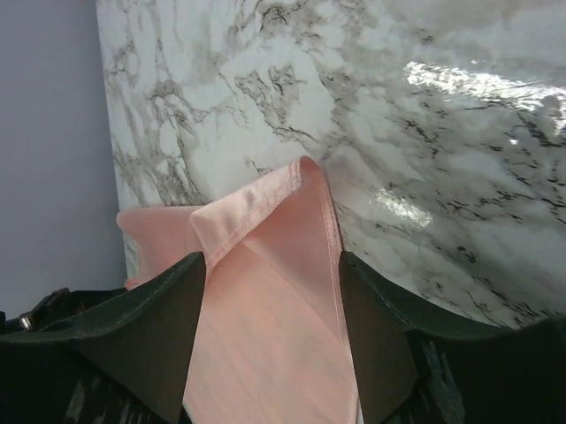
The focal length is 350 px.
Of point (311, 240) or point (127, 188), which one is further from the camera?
point (127, 188)

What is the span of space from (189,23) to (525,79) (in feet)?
0.854

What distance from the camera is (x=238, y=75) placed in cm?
24.4

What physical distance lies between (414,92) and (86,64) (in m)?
0.587

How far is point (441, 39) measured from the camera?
0.131 metres

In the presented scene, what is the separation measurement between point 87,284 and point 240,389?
0.543 m

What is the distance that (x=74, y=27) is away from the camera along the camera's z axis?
0.525 meters

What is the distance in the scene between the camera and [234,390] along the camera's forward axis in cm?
37.3

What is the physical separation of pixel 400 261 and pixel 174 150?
279 mm

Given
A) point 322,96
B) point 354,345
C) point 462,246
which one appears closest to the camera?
point 354,345

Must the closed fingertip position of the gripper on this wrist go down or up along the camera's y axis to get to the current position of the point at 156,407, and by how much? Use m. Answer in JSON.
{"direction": "down", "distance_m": 0.032}

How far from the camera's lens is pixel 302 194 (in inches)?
7.87

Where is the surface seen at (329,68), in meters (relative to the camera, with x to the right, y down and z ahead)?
(0.023, -0.075, 0.178)

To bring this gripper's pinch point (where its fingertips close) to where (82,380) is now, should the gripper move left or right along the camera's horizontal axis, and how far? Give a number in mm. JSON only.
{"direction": "left", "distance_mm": 29}

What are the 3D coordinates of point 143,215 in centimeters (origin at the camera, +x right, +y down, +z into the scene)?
(-19.9, 0.2, 48.6)

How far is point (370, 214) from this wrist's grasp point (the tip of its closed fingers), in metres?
0.059

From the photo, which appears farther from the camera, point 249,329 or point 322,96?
point 249,329

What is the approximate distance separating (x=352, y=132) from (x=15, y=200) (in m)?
0.646

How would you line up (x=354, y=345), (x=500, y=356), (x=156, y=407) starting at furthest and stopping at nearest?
(x=354, y=345) → (x=156, y=407) → (x=500, y=356)

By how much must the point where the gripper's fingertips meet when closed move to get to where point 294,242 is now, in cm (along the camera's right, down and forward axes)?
(1.1, -0.2, 6.2)

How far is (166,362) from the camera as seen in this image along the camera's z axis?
0.328 feet

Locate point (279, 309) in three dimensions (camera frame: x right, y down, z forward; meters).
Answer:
(-0.004, 0.073, 0.264)

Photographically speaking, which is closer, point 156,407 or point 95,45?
point 156,407

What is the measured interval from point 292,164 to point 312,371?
0.500 feet

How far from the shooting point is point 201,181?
1.082ft

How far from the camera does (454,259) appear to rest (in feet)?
0.477

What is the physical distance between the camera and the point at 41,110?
549mm
